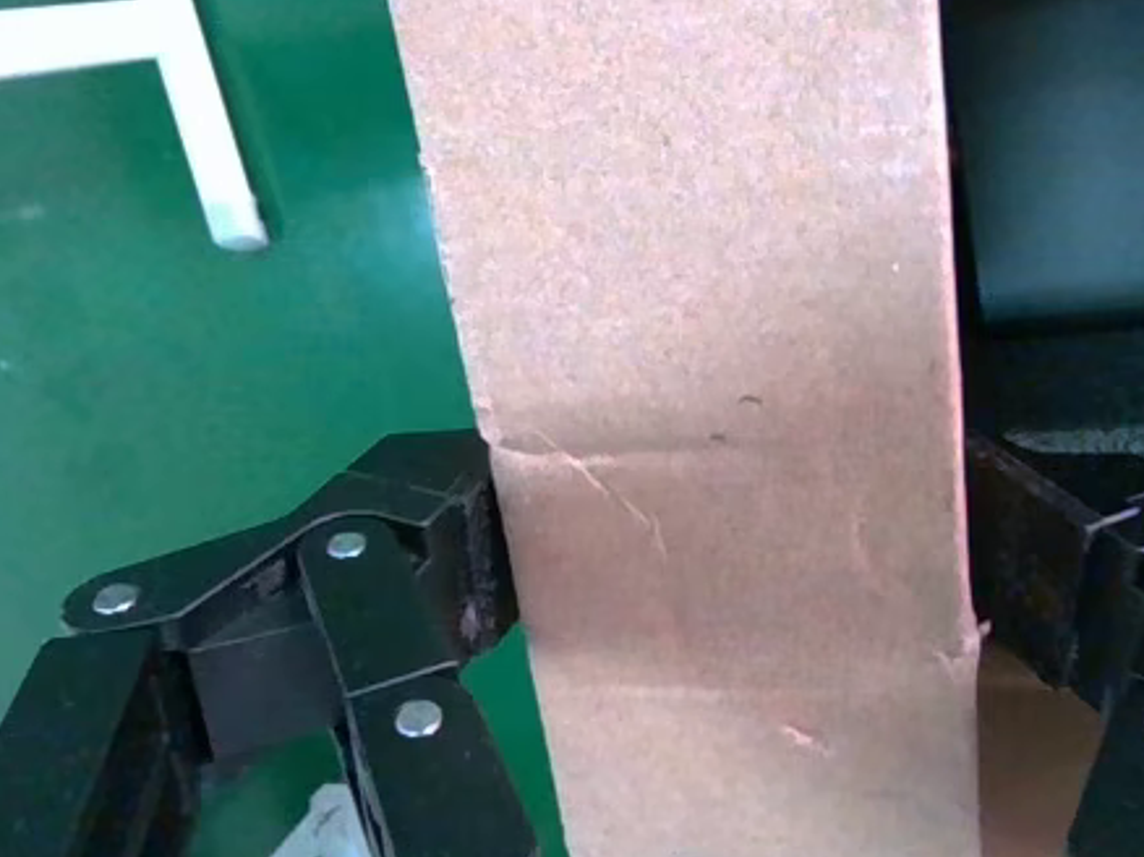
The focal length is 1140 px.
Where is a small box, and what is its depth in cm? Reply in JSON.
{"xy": [709, 320], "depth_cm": 12.6}
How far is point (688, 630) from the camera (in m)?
0.139
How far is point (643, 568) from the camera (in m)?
0.138
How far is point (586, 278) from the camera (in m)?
0.127
